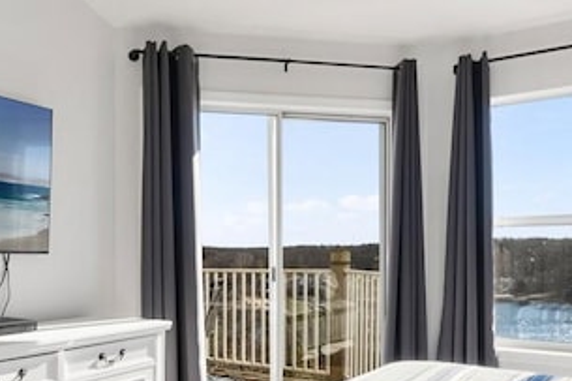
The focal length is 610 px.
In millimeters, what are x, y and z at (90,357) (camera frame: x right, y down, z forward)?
(-827, 710, 2522)

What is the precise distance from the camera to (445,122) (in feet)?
12.1

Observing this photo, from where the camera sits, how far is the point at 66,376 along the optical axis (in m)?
2.40

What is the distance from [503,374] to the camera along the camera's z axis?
2.01m

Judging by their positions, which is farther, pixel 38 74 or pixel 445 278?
pixel 445 278

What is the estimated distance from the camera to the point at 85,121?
3250 mm

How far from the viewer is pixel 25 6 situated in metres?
2.95

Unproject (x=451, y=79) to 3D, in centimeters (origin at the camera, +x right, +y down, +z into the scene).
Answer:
(98, -65, 371)

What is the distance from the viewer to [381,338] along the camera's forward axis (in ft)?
12.1

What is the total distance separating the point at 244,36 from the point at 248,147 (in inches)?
25.3

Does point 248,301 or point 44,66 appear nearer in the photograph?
point 44,66

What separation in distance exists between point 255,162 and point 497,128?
1475 mm

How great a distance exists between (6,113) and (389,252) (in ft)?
7.23

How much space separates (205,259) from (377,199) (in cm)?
115

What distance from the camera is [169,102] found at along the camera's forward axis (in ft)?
11.1

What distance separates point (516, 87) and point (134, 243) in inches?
92.3

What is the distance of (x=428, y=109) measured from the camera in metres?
3.75

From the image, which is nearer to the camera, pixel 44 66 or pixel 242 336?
pixel 44 66

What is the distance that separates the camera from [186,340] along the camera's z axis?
325cm

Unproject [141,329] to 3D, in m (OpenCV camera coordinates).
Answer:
(-0.66, 0.64, 2.75)

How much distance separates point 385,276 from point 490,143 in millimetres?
990
